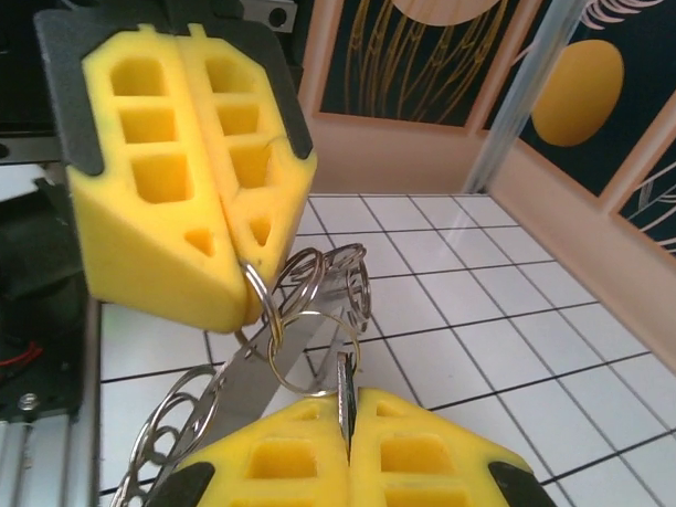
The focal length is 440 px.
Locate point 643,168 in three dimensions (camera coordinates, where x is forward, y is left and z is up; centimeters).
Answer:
(66.2, -46.8, 13.0)

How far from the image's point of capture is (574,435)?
47.6cm

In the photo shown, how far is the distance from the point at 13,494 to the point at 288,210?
14.37 inches

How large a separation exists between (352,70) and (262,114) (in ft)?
2.153

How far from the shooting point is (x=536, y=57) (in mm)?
786

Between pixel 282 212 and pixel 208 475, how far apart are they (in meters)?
0.051

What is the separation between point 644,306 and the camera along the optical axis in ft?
2.187

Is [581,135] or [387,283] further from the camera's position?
[581,135]

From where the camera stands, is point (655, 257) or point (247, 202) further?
point (655, 257)

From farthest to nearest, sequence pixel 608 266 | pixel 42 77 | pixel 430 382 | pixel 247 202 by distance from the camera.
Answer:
pixel 608 266 → pixel 430 382 → pixel 42 77 → pixel 247 202

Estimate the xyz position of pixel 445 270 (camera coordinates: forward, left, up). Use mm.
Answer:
(657, -162, -25)

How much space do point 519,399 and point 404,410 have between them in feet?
1.579

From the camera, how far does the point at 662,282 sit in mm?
643

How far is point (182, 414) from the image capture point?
39.2cm

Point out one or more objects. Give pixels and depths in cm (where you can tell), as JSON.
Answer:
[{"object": "keys", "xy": [346, 392], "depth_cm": 8.3}, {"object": "keyring", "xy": [307, 277]}]

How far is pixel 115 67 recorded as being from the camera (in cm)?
8.7

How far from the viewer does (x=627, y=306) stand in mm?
689

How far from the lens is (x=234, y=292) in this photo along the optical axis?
0.267ft
